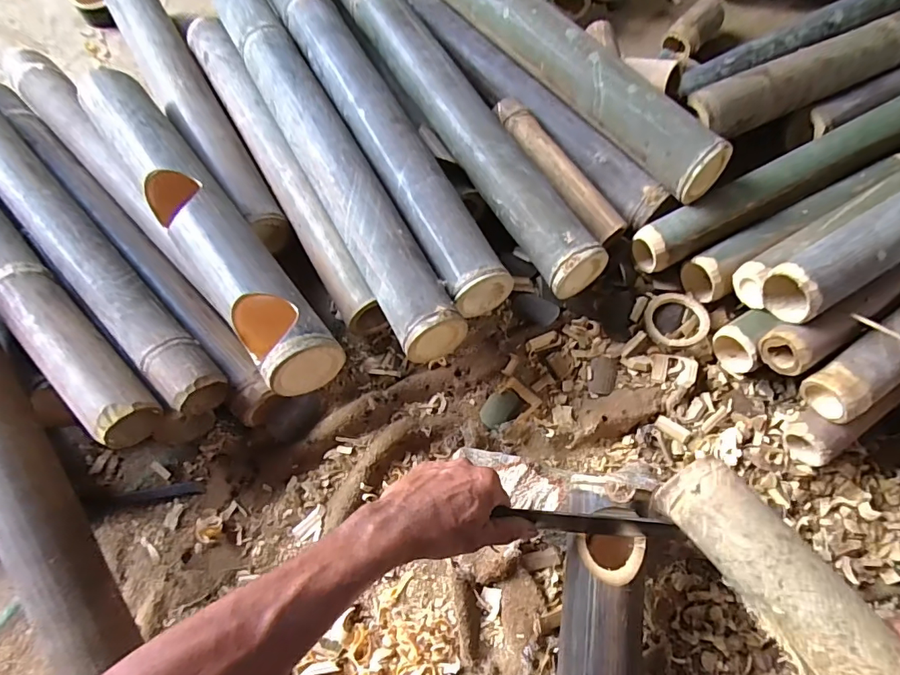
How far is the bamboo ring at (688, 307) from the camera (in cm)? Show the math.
Opposite edges: (643, 320), (710, 320)
Physical size ≈ 8.6 cm
Size in pixels = 710 - 643 = 67 px
Focal length ≈ 480 px
Distance = focal length * physical size / size in pixels = 480 * 8.6 / 67 = 61.6 cm
